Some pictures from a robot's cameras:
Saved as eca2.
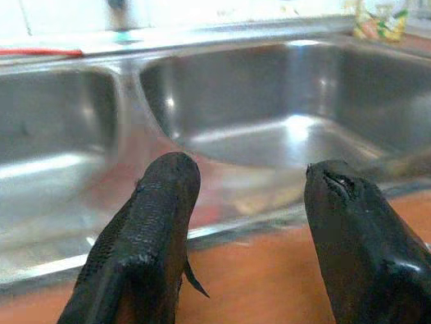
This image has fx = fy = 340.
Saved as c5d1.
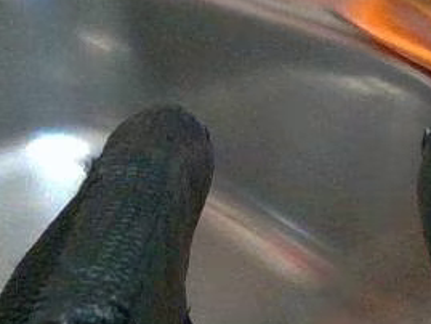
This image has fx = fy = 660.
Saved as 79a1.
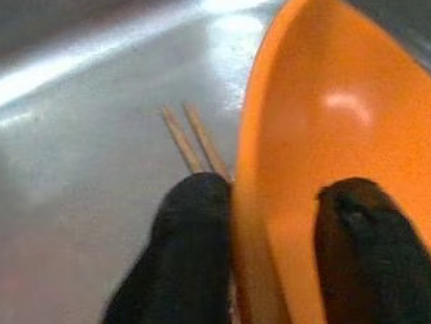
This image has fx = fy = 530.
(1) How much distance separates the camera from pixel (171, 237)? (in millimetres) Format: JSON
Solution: {"estimate_mm": 76}
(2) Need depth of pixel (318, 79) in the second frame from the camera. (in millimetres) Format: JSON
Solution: {"estimate_mm": 366}
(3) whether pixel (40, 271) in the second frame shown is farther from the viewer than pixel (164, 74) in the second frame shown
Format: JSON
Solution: {"estimate": false}
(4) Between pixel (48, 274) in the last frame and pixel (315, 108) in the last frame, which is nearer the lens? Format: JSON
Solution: {"estimate": "pixel (315, 108) in the last frame"}
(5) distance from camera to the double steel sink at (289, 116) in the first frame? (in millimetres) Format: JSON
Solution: {"estimate_mm": 570}
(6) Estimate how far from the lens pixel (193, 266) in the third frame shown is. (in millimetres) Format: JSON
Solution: {"estimate_mm": 70}
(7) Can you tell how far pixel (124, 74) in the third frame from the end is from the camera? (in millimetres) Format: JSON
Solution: {"estimate_mm": 407}
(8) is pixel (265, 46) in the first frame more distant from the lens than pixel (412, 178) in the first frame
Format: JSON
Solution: {"estimate": true}
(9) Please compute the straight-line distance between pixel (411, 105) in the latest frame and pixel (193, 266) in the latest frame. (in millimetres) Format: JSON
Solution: {"estimate_mm": 105}
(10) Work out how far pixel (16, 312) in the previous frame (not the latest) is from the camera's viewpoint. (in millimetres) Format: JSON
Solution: {"estimate_mm": 65}
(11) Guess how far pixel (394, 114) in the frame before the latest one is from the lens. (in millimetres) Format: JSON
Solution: {"estimate_mm": 319}
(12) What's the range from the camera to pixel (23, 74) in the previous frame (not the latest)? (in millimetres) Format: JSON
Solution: {"estimate_mm": 487}
